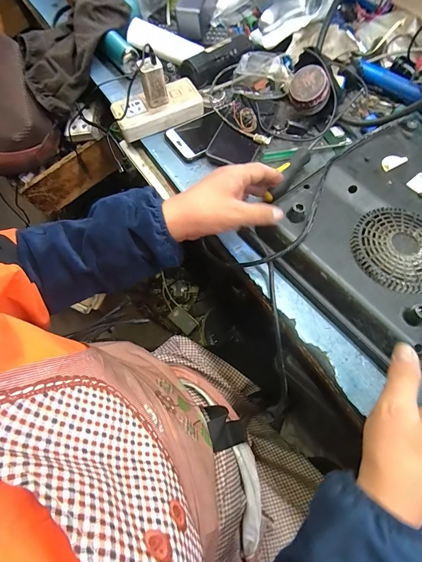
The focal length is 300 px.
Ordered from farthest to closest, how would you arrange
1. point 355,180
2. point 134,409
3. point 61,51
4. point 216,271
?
point 216,271 → point 61,51 → point 355,180 → point 134,409

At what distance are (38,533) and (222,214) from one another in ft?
0.955

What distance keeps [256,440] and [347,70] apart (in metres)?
0.743

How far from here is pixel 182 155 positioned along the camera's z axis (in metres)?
0.502

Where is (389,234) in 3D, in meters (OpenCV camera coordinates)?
(0.222, -0.058, 0.373)

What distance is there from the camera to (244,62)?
528 mm

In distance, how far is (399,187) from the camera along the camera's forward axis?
408 mm

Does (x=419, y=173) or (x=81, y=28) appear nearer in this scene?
(x=419, y=173)

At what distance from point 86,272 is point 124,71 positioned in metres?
0.475

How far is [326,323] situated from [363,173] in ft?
0.716

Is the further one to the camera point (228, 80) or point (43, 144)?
point (43, 144)

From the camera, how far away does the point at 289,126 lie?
19.82 inches

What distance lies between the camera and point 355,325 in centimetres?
36.0

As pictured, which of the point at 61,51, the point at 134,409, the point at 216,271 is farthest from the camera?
the point at 216,271

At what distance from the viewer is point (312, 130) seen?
54.0cm

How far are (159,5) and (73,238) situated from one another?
608 millimetres

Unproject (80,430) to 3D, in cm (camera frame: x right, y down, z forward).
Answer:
(-8.1, 9.3, 18.6)

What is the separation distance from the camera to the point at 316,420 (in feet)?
3.318

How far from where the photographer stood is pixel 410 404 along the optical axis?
258mm

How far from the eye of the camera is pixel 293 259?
38.5 cm

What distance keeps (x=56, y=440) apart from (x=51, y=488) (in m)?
0.038

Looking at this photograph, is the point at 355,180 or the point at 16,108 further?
the point at 16,108

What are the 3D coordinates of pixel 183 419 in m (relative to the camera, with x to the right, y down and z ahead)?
(-0.031, 0.155, 0.336)
